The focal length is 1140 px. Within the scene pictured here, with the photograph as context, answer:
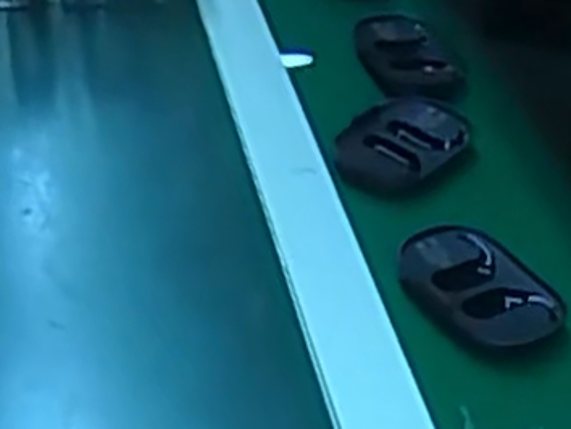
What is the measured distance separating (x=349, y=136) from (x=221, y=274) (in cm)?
13.0

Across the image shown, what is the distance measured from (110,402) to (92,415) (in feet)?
0.033

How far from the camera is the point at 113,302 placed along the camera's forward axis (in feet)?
1.727

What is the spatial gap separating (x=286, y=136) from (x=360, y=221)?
7.6 centimetres

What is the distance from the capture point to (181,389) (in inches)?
18.94

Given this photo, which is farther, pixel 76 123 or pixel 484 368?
pixel 76 123

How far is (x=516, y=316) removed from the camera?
1.773 ft

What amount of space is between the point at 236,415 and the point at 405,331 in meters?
0.102

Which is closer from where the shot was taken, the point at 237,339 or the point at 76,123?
the point at 237,339

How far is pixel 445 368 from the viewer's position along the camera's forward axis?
509 millimetres

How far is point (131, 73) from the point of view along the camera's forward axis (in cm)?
69.9

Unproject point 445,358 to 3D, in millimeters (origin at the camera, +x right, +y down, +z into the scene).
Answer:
(73, 66, 513)

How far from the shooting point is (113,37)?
736mm

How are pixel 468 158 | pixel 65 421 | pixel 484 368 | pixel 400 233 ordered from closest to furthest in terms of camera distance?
pixel 65 421, pixel 484 368, pixel 400 233, pixel 468 158

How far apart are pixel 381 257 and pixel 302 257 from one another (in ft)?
0.129

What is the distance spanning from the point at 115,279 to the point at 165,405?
0.287 feet

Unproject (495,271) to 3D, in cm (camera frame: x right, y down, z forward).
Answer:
(10.3, 2.8, 55.1)

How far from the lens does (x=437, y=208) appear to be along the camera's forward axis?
611mm

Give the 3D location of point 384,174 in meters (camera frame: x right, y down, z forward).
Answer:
(0.054, -0.021, 0.617)

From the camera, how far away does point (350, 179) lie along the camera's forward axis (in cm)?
61.0

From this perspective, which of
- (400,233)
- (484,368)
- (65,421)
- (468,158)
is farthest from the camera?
(468,158)

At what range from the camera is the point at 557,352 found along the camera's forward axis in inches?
20.34

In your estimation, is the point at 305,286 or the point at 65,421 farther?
the point at 305,286
